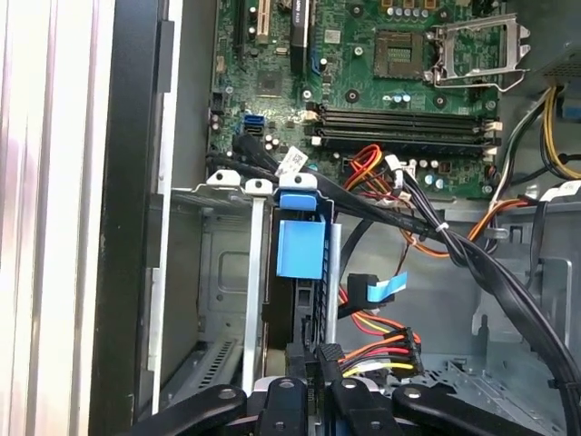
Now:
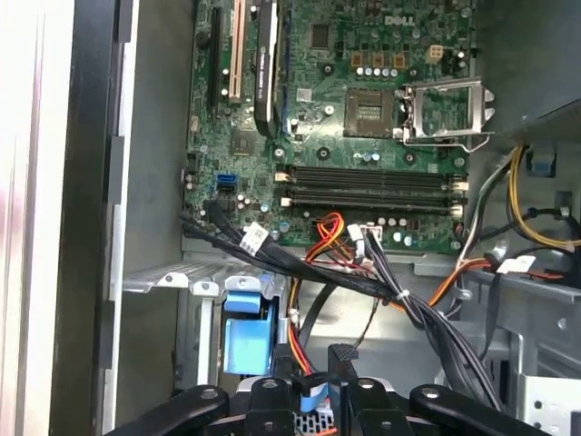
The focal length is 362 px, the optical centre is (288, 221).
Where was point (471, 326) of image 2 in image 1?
[510, 263]
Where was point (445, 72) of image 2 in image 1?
[476, 14]
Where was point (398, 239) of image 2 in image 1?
[429, 182]
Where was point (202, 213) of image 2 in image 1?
[229, 154]
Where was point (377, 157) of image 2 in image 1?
[407, 98]
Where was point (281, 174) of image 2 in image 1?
[311, 113]
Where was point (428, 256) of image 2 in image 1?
[457, 202]
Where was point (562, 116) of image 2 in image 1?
out of view
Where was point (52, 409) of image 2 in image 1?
[97, 307]
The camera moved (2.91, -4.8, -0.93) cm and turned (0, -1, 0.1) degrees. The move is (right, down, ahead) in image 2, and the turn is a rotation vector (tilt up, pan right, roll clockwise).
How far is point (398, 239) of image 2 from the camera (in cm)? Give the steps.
In image 1: (429, 182)
Lens distortion: small
Without the rotation = (429, 182) rotated by (0, 1, -0.1) degrees = (436, 181)
Disparity in y = 181 - 239 = -58 px
Pixels from centre = 181 - 221 = -40 px
Depth = (focal length * move down - pixels from centre * move ahead) / disparity = (362 * (-4.8) - (-40) * (-0.93)) / (-58) = (-1737.6 - 37.2) / (-58) = -1774.8 / (-58) = 30.6 cm
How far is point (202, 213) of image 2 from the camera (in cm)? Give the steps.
In image 1: (229, 154)
Lens distortion: small
Without the rotation = (229, 154) rotated by (0, 1, -0.1) degrees = (235, 154)
Disparity in y = 154 - 213 = -59 px
Pixels from centre = 154 - 221 = -67 px
Depth = (focal length * move down - pixels from centre * move ahead) / disparity = (362 * (-4.8) - (-67) * (-0.93)) / (-59) = (-1737.6 - 62.31) / (-59) = -1799.91 / (-59) = 30.5 cm
